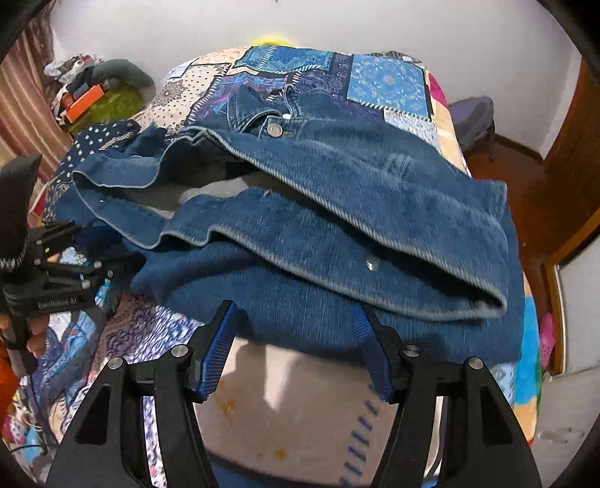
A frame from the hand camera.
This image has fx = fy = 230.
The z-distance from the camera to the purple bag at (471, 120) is 77.5 cm.
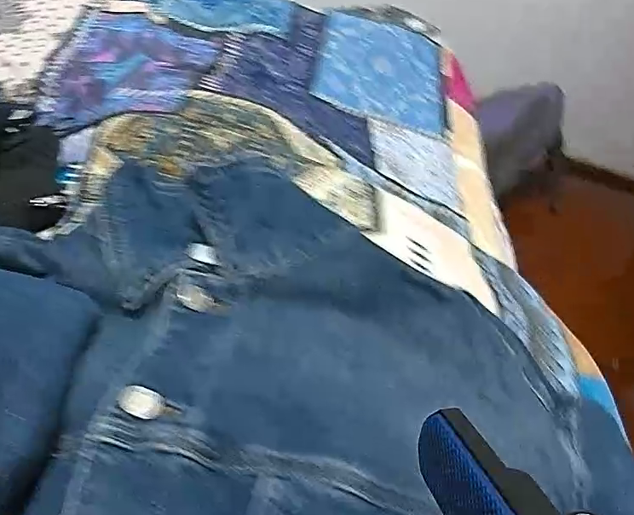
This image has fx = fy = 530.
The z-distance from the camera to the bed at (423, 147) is 67.0 cm.
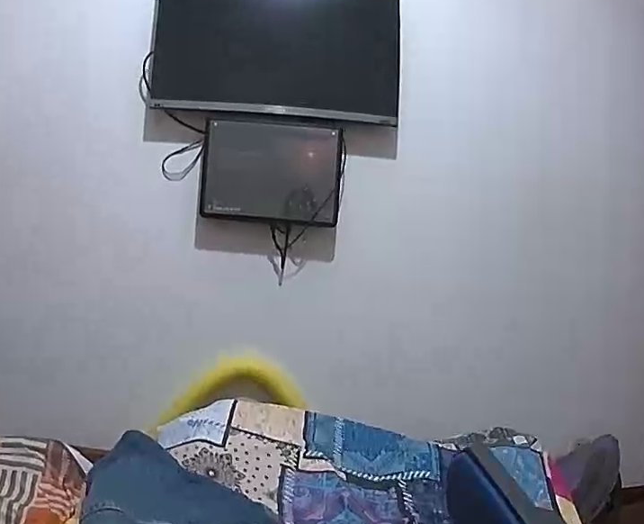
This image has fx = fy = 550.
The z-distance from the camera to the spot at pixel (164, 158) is 156.0 cm.
